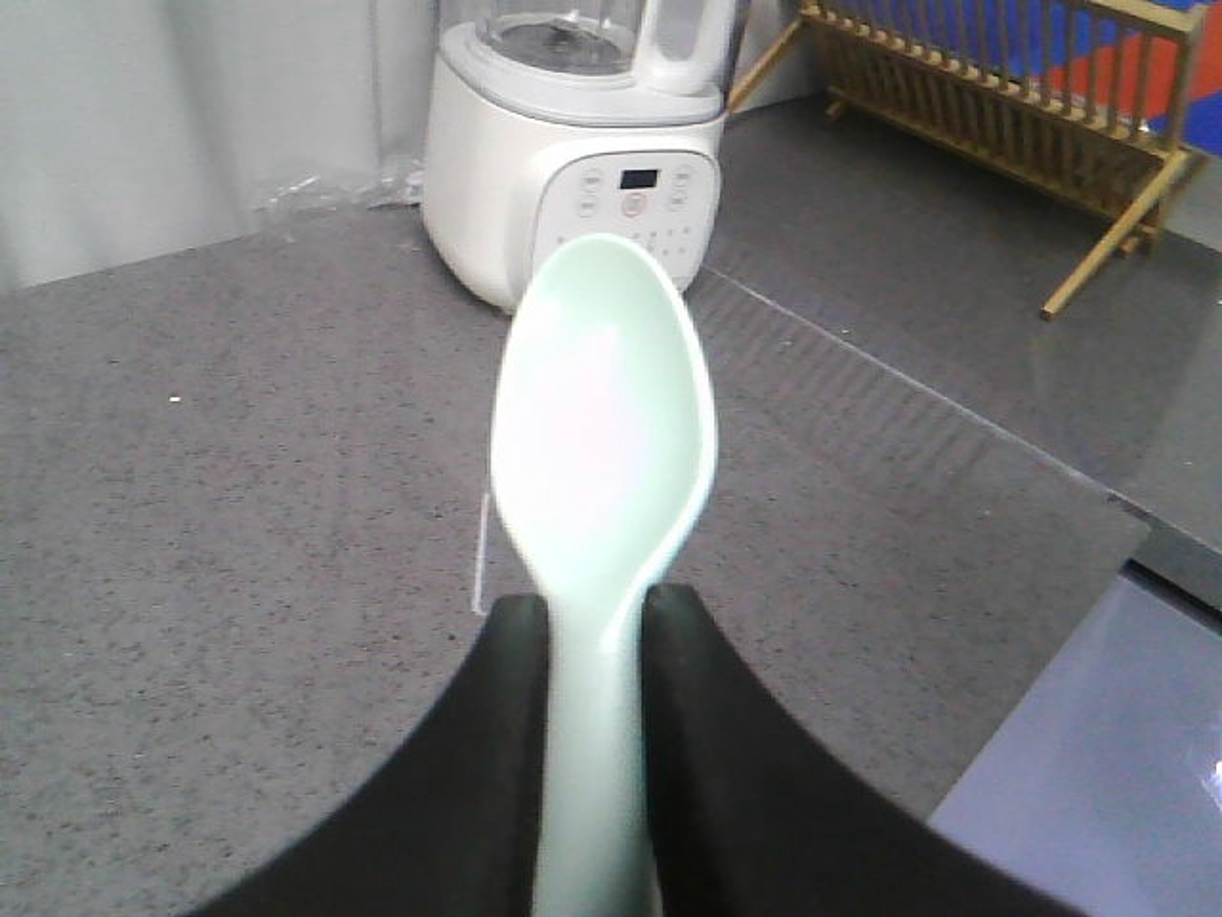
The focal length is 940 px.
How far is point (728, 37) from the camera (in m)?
0.657
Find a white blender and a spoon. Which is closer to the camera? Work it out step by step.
White blender: at (579, 109), depth ≈ 63.0 cm
Spoon: at (604, 425), depth ≈ 16.8 cm
Compare the depths: 16.8 < 63.0
Closer: spoon
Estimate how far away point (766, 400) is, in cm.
69.4
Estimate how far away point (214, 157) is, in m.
0.718
